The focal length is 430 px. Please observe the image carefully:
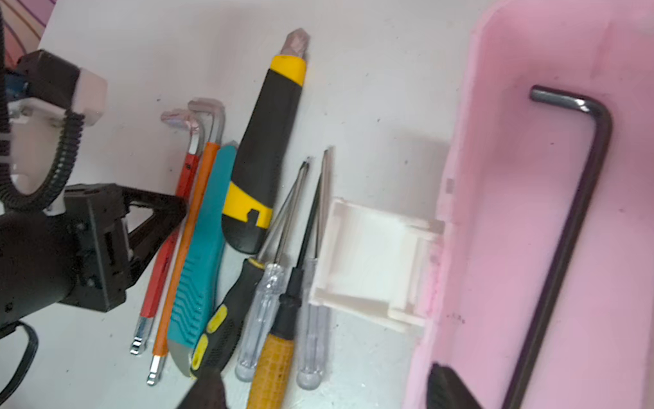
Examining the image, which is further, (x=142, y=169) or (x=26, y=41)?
(x=26, y=41)

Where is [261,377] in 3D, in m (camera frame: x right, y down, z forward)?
(-0.043, 0.100, 0.290)

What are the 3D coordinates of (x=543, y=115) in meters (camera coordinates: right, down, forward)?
(0.127, -0.051, 0.254)

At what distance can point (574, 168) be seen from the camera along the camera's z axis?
24.3cm

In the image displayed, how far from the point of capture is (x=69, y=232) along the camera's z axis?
0.259 m

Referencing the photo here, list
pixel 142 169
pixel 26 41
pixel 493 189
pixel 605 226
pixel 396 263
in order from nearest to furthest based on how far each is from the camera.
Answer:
pixel 396 263
pixel 605 226
pixel 493 189
pixel 142 169
pixel 26 41

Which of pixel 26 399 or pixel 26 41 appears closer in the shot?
pixel 26 399

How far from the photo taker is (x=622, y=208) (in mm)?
231

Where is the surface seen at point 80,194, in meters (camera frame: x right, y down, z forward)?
(-0.146, -0.007, 0.253)

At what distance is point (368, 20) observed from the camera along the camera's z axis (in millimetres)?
312

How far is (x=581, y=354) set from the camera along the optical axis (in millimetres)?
233

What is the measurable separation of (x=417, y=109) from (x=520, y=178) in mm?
76

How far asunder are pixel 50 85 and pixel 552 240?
0.303 meters

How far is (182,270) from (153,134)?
5.10 inches

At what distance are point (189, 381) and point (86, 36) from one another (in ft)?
1.181

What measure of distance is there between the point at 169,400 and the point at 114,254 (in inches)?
5.30

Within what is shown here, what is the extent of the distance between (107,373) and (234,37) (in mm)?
285

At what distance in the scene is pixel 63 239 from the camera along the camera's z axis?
256 millimetres

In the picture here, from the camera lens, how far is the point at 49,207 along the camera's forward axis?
0.877 ft

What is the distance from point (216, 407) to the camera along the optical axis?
0.091 metres

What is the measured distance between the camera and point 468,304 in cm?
26.0

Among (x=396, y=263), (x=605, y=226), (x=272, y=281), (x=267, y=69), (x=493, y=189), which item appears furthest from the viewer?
(x=267, y=69)

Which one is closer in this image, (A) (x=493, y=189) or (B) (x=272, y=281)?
(A) (x=493, y=189)
